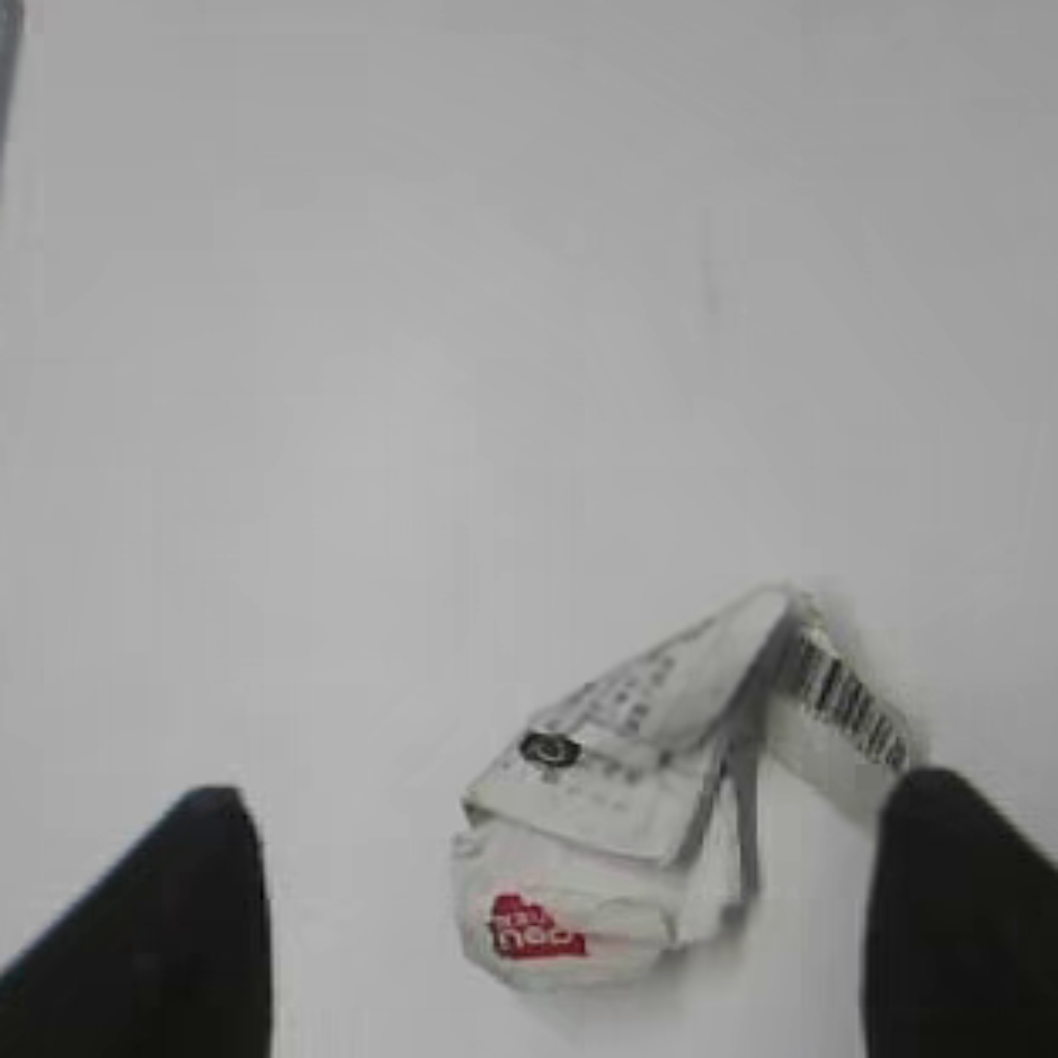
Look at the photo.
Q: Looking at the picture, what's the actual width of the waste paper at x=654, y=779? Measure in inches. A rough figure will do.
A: about 2 in
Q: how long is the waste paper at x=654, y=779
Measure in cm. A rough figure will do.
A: about 8 cm
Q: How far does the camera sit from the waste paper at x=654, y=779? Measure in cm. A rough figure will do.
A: about 27 cm
